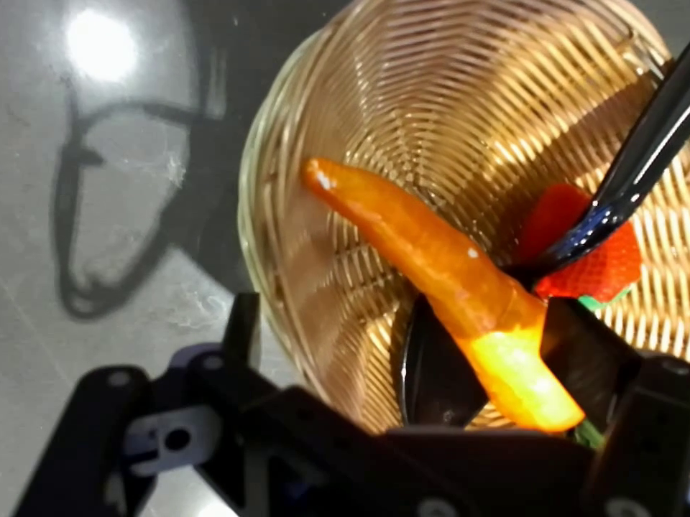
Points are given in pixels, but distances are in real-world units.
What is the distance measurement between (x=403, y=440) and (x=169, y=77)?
0.796ft

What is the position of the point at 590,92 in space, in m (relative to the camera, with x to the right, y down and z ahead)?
(0.087, -0.060, 0.195)

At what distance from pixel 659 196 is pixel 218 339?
0.23 m

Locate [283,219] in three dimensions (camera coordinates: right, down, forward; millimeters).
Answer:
(-20, -13, 167)

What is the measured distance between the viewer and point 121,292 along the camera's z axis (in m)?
0.29

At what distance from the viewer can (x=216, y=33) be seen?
272mm

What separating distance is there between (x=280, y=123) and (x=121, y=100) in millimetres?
153

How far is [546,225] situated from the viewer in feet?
0.68

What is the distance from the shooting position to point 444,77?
0.21 m

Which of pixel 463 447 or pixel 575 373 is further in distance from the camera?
pixel 575 373

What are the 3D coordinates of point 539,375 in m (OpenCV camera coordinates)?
(0.063, 0.038, 0.176)

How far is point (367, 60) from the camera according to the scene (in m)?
0.19

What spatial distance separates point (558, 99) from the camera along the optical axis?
0.669 ft

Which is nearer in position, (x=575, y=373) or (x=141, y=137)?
(x=575, y=373)

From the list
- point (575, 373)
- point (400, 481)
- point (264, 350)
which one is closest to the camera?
point (400, 481)

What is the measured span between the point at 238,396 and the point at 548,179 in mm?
173

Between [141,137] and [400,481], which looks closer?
[400,481]

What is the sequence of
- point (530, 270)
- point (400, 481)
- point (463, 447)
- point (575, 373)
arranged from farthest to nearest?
point (530, 270) → point (575, 373) → point (463, 447) → point (400, 481)

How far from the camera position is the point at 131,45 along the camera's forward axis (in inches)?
10.55

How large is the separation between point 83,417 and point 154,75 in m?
0.23

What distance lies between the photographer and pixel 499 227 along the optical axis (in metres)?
0.24

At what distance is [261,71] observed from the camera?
0.28m

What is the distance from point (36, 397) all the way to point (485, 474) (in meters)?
0.29
